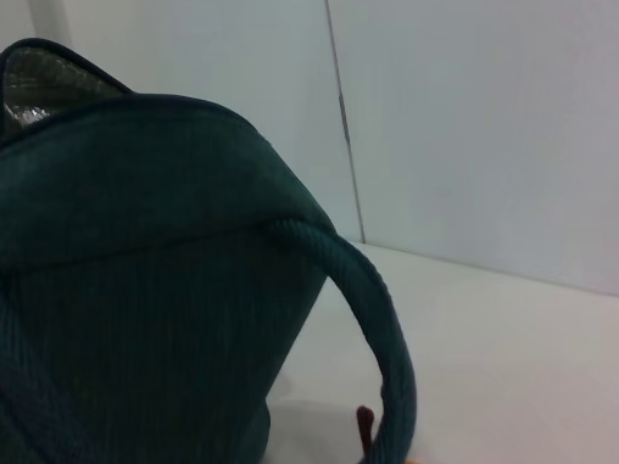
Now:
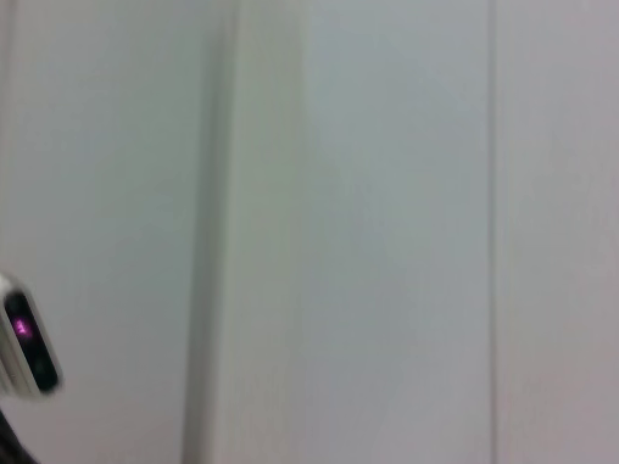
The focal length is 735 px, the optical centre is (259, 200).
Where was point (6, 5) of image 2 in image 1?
out of view
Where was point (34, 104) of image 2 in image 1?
out of view
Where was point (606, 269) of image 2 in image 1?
out of view
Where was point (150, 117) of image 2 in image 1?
out of view
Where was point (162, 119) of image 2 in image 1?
out of view
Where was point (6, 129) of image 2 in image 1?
out of view
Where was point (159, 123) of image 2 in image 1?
out of view
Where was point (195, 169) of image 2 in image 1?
out of view
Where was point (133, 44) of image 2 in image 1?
out of view
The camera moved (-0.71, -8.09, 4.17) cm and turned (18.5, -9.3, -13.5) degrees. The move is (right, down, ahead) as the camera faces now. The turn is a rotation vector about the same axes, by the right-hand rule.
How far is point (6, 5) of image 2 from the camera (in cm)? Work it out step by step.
Same point in image 1: out of view, so can't triangulate
Estimated depth ≈ 128.3 cm
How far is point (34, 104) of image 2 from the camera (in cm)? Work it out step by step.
Same point in image 1: out of view, so can't triangulate
Estimated depth ≈ 129.8 cm
